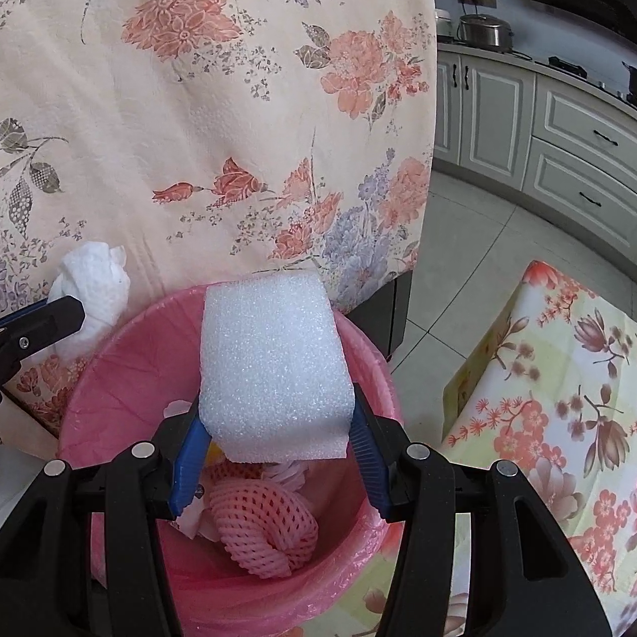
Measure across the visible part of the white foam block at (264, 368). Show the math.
True span ≈ 5.0 cm
Edge pixels: (201, 374), (345, 362)
Span in pixels = √((345 - 201)² + (374 - 362)²) = 144 px
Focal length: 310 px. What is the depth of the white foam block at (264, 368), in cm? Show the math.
Distance from the camera = focal length × true span / span in pixels = 310 × 5.0 / 144 = 10.8 cm
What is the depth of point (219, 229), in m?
0.28
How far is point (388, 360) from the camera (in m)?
0.90
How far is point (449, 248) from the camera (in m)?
1.14
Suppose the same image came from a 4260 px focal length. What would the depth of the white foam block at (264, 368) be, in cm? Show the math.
Distance from the camera = focal length × true span / span in pixels = 4260 × 5.0 / 144 = 147.9 cm
